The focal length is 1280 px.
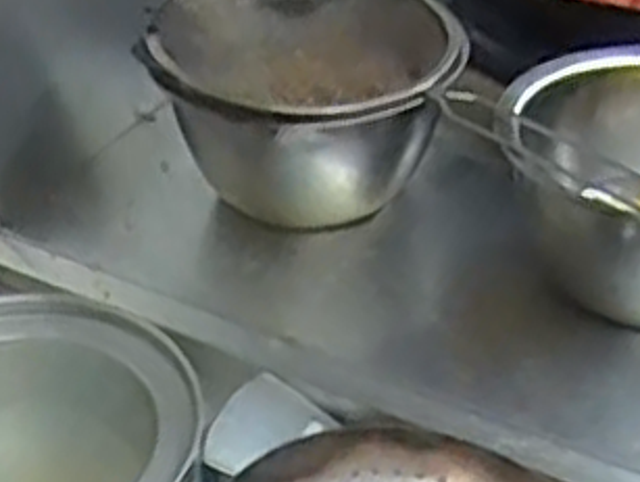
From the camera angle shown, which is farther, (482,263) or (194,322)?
(482,263)

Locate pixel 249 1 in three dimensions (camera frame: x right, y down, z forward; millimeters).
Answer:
(-74, -248, 1338)

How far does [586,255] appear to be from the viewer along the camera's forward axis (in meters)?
1.08

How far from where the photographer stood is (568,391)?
105.3 cm

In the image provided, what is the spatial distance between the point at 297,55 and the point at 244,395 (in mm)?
397

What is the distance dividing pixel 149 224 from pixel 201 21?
213mm

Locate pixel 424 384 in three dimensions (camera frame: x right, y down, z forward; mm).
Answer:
(89, 123, 1097)

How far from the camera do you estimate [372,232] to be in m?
1.29

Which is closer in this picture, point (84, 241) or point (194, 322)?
point (194, 322)

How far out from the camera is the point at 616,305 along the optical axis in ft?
3.69

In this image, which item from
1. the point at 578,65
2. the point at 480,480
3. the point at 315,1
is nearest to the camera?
the point at 480,480

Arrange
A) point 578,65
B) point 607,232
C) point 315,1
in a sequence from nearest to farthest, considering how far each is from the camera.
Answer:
point 607,232, point 578,65, point 315,1

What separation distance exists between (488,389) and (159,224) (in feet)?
1.40

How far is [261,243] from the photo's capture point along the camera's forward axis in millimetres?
1248

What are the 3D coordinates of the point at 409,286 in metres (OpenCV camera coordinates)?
(0.086, 0.045, 1.241)

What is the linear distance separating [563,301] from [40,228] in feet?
1.70

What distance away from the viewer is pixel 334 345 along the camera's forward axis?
1.13m

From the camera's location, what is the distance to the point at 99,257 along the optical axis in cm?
122.2

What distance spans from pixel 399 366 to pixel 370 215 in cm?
22.0

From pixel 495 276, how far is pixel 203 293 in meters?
0.28

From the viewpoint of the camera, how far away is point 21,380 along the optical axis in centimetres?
102.4

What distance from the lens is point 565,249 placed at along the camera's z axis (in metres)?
1.09
